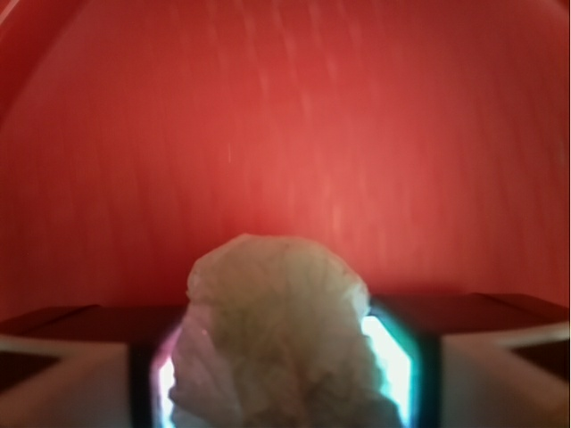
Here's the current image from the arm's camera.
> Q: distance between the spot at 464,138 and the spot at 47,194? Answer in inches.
Roughly 4.4 inches in a straight line.
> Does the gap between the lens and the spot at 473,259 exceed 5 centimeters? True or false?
true
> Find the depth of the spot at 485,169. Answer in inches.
The camera is 3.0 inches from the spot at 485,169.
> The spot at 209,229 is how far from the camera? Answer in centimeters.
The depth is 7.4 centimeters.
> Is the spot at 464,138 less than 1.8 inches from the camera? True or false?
false
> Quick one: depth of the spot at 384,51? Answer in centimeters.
Depth: 7.6 centimeters.
